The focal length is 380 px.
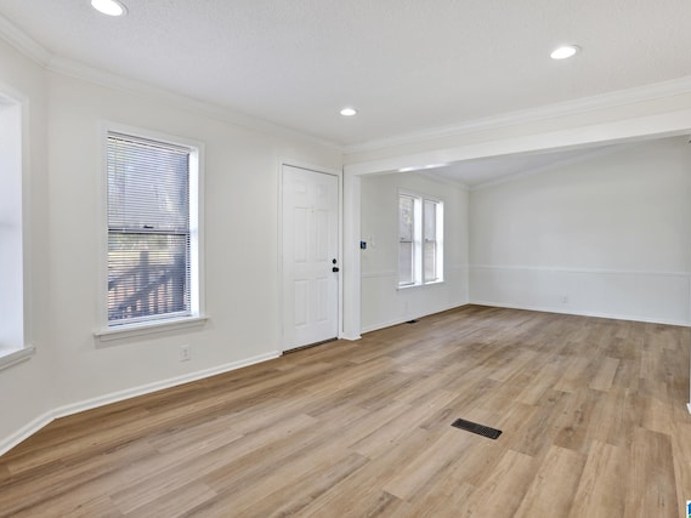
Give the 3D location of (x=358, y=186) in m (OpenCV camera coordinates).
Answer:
(0.18, -0.97, 5.07)

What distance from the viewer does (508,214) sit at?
7.84 meters

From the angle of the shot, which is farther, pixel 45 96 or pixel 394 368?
pixel 394 368

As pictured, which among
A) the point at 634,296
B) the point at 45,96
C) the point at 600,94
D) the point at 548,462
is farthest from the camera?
the point at 634,296

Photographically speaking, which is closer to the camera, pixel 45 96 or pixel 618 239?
pixel 45 96

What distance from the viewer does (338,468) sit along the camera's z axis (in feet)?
7.02

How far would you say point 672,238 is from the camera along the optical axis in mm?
6145

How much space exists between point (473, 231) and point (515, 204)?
3.38 feet

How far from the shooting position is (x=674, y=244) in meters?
6.13

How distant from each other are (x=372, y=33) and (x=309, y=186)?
2425mm

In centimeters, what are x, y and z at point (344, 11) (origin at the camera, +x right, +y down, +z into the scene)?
(-1, -138, 212)

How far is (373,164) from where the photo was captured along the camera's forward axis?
4822 mm

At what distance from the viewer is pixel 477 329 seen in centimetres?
581

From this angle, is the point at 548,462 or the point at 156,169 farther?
the point at 156,169

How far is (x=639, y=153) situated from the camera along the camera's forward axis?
636 cm

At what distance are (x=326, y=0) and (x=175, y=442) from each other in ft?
9.07

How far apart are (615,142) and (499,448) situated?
109 inches

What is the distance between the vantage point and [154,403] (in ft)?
9.82

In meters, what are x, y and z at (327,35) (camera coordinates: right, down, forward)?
(-0.11, -1.39, 2.36)

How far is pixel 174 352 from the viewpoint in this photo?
3361 millimetres

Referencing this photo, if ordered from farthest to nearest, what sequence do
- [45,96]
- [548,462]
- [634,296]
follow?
[634,296], [45,96], [548,462]

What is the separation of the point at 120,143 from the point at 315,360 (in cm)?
276

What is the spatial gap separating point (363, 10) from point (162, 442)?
287 centimetres
